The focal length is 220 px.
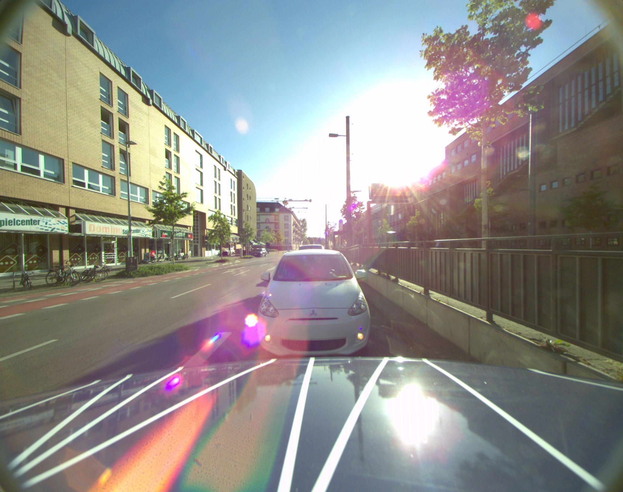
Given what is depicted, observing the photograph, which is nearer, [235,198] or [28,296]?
[28,296]

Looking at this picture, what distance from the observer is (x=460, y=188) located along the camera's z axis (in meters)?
42.2

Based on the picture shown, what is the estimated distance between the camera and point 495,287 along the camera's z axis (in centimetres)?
241

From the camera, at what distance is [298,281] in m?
4.88

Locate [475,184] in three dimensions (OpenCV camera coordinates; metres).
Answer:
(28.25, -11.08, 37.90)

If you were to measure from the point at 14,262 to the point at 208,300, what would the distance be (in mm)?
15943

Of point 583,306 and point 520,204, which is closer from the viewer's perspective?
point 583,306

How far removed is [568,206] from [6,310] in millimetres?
36268

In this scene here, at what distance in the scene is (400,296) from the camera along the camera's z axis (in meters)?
4.70

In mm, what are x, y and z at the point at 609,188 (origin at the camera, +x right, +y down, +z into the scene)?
(26983, -5481, 19892)

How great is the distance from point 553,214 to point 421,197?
101 feet

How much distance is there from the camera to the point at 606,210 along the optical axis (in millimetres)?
18379

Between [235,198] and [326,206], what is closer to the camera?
[326,206]

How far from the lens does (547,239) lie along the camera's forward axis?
2520 centimetres

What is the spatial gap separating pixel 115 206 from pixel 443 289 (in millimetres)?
25426

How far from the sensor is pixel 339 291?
349cm

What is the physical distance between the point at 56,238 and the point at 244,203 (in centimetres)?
3895

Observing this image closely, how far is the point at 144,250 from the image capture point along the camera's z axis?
2332cm

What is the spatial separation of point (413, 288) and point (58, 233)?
70.3ft

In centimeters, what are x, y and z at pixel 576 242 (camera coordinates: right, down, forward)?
(2724, -65, 2262)

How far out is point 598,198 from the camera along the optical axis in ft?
67.8

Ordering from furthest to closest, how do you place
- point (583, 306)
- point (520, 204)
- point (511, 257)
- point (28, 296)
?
point (520, 204) > point (28, 296) > point (511, 257) > point (583, 306)

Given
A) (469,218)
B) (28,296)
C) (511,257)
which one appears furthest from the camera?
(469,218)
